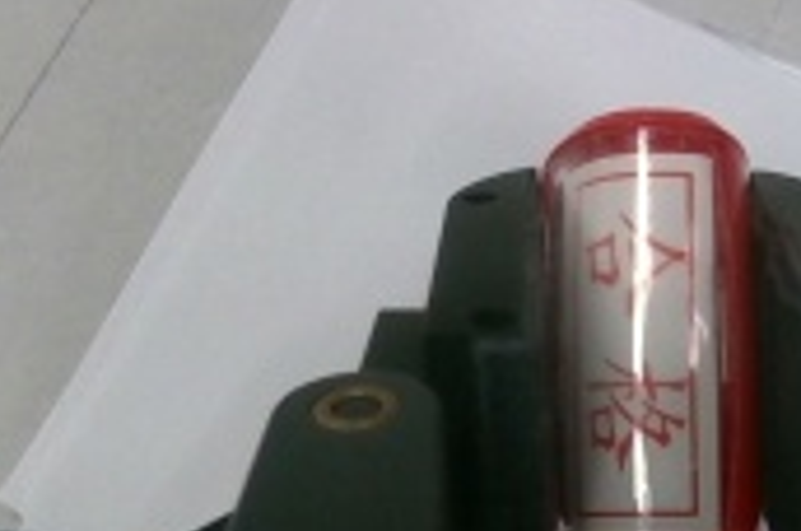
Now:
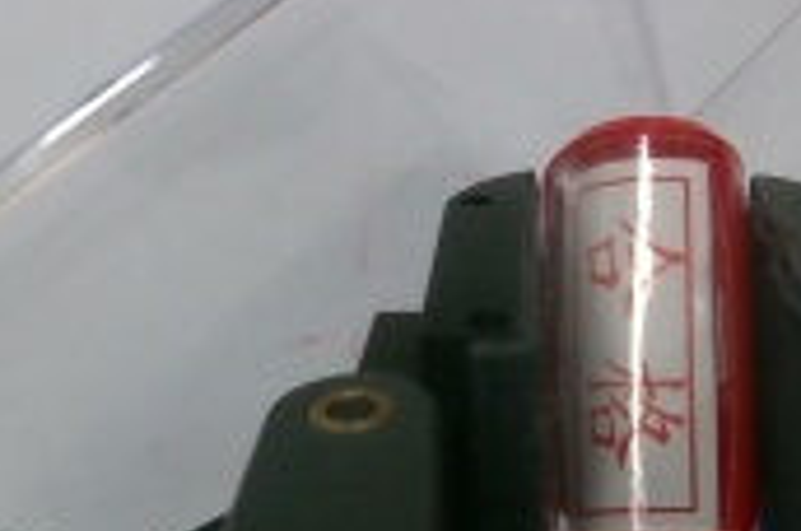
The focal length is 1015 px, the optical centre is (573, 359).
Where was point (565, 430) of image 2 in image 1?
moved
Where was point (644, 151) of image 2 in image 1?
moved
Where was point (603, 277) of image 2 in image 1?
moved
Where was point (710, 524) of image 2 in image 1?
moved
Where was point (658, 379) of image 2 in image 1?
moved
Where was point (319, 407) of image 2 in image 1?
on the gripper
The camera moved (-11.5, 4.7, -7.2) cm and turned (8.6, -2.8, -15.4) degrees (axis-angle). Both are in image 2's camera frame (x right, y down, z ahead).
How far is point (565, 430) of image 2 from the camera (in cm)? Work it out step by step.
Same point in image 1: it moved, so can't triangulate
Depth by eye ≈ 10.5 cm
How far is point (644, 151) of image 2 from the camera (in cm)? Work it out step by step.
Same point in image 1: it moved, so can't triangulate
Depth by eye ≈ 10.8 cm
